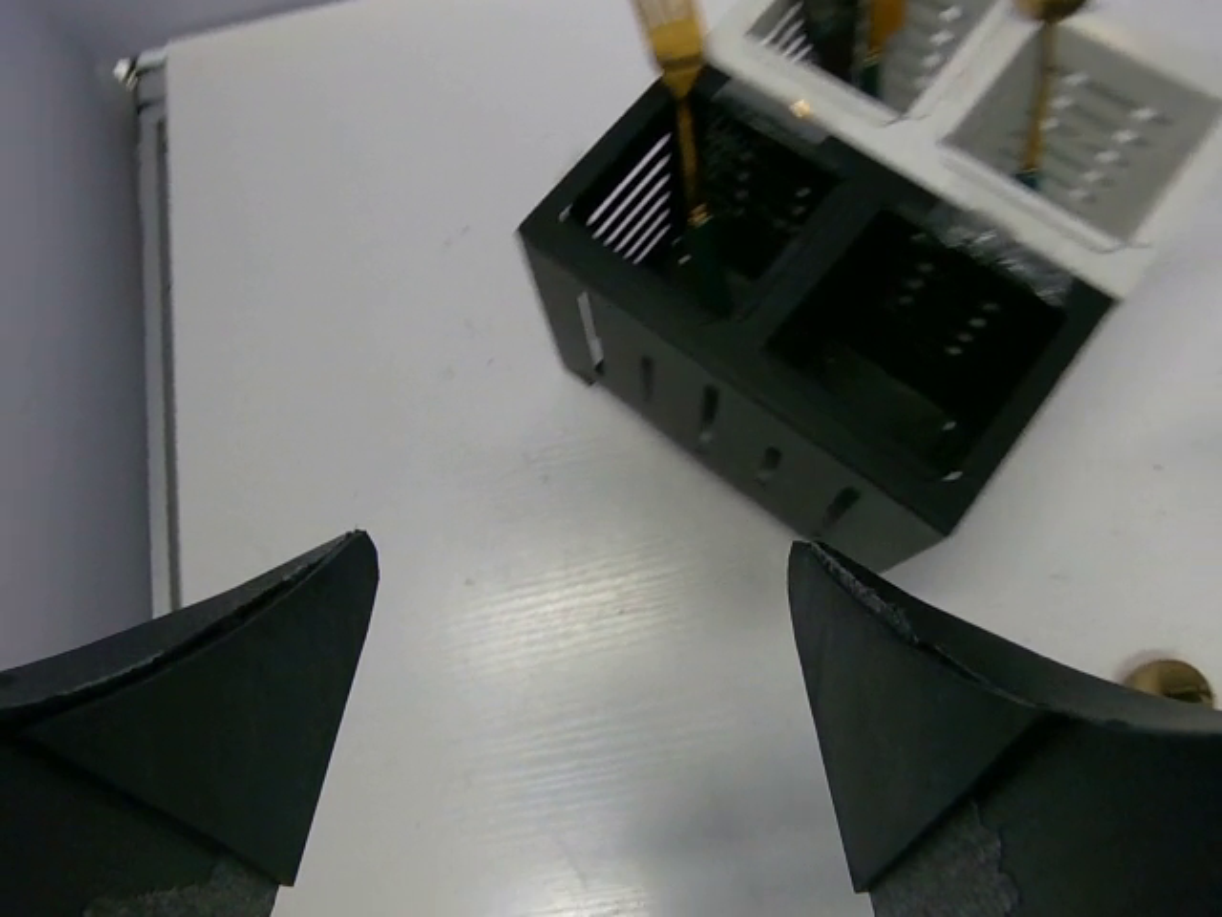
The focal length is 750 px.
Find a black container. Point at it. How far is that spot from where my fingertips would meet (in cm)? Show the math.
Where the fingertips would meet: pixel (578, 552), depth ≈ 14.9 cm
Black container: pixel (881, 363), depth ≈ 36.5 cm
Forward = object depth − fingertip depth = 36.5 − 14.9 = 21.6 cm
Right of the fingertips ≈ 14.0 cm
Down from the fingertips ≈ -6.6 cm
Straight-line distance = √(forward² + right² + down²) = √(21.6² + 14.0² + (-6.6)²) = 26.6 cm
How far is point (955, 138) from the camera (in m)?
0.28
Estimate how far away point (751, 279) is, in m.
0.39
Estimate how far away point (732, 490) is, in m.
0.38
